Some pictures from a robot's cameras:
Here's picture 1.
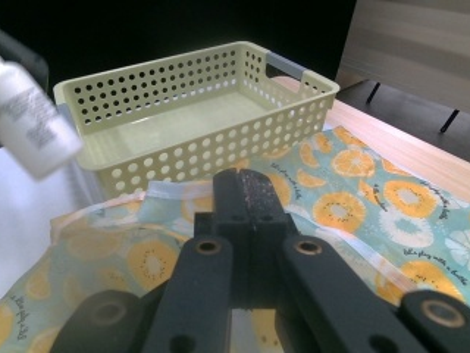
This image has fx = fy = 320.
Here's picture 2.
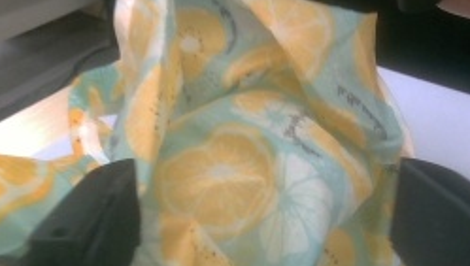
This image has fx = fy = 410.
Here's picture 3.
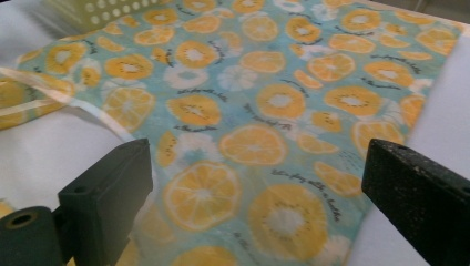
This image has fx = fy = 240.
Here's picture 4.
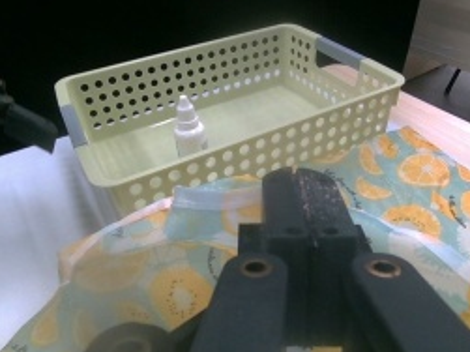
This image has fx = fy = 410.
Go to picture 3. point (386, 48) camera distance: 28 cm
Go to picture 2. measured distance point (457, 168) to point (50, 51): 189 cm
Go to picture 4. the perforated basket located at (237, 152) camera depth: 32 cm
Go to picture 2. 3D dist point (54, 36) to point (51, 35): 3 cm
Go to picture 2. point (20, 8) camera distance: 150 cm
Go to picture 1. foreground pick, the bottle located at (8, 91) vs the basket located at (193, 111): the bottle
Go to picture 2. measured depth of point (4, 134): 44 cm
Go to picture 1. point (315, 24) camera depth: 124 cm
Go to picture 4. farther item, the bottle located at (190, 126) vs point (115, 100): point (115, 100)
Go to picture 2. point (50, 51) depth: 190 cm
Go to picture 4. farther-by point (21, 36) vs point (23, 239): 38 cm
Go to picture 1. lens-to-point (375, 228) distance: 30 cm
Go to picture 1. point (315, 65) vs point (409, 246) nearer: point (409, 246)
